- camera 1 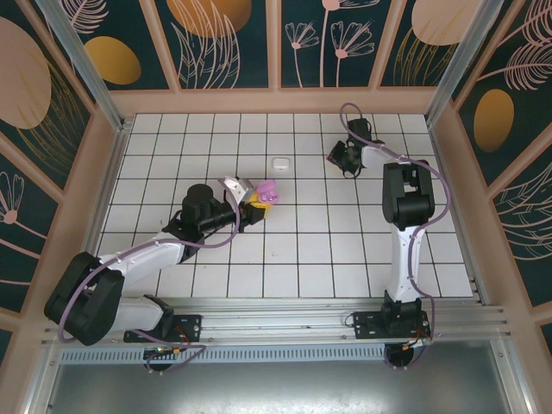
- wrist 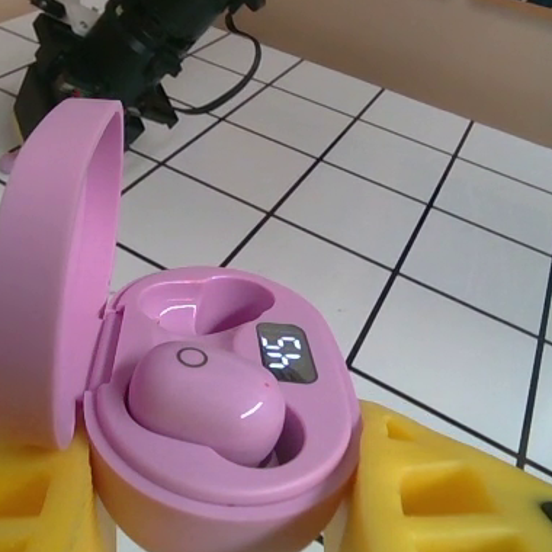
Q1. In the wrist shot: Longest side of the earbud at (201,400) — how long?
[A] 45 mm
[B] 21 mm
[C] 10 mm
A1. [B] 21 mm

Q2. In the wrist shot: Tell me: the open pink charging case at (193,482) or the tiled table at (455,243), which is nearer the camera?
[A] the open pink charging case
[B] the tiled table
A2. [A] the open pink charging case

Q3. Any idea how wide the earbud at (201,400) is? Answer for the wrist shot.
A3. 13 mm

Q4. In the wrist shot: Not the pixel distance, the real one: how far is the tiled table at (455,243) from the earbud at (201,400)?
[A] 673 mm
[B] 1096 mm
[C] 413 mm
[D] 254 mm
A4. [C] 413 mm

